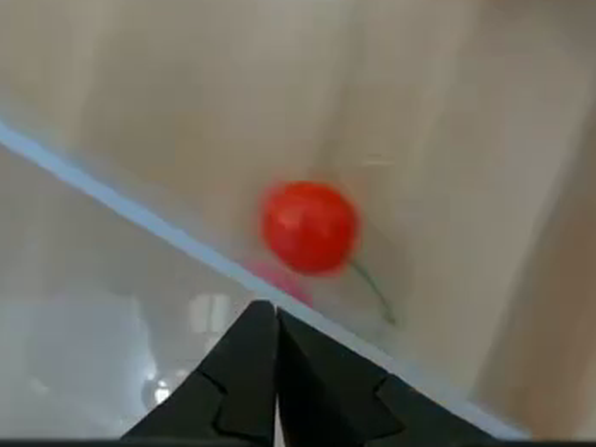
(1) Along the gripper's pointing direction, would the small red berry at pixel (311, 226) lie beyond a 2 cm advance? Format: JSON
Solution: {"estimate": true}
